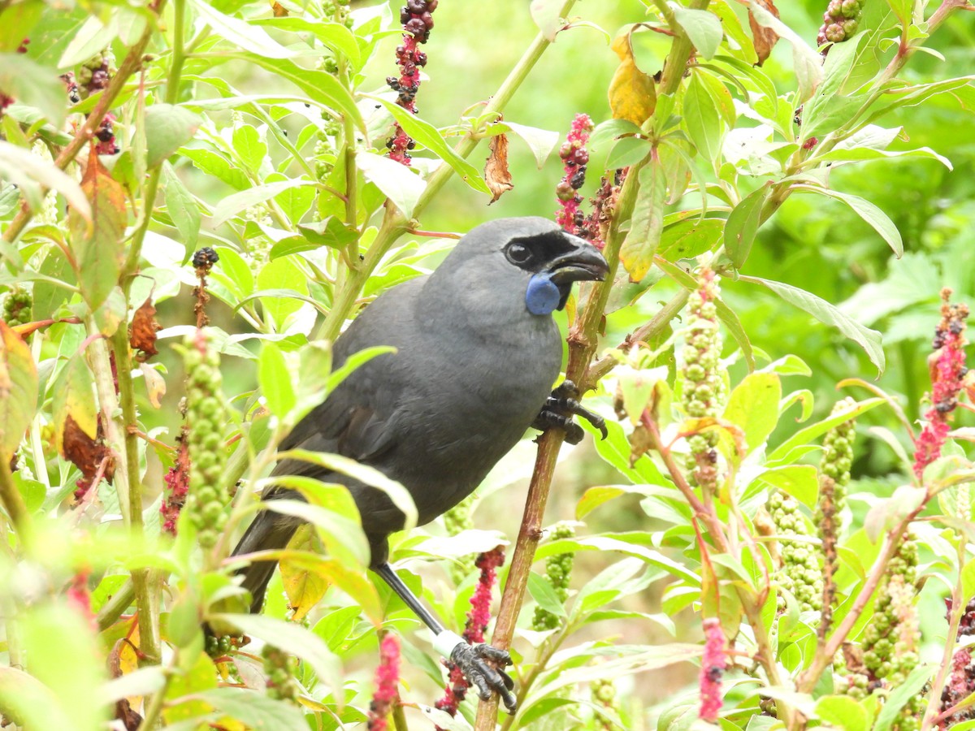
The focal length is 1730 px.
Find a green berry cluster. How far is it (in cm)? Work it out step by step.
Position in the image: (205, 439)
Edges: (201, 330), (209, 547)
Size in pixels = sqrt((209 - 201)^2 + (547 - 330)^2) = 217 px
Physical size: about 11.4 cm
Depth = focal length * physical size / size in pixels = 1730 * 11.4 / 217 = 90.9 cm
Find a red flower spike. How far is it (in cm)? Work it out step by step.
Position in the image: (942, 381)
Edges: (920, 478), (951, 291)
Size in pixels = sqrt((951 - 920)^2 + (478 - 291)^2) = 190 px
Physical size: about 11.2 cm
Depth = focal length * physical size / size in pixels = 1730 * 11.2 / 190 = 102.0 cm
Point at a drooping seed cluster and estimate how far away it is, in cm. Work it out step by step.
Position in the image: (833, 503)
Edges: (821, 637), (840, 400)
Size in pixels = sqrt((840 - 821)^2 + (637 - 400)^2) = 238 px
Physical size: about 14.0 cm
Depth = focal length * physical size / size in pixels = 1730 * 14.0 / 238 = 101.8 cm
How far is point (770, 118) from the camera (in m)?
1.361
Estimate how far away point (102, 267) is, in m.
1.075
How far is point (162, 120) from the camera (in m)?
1.058
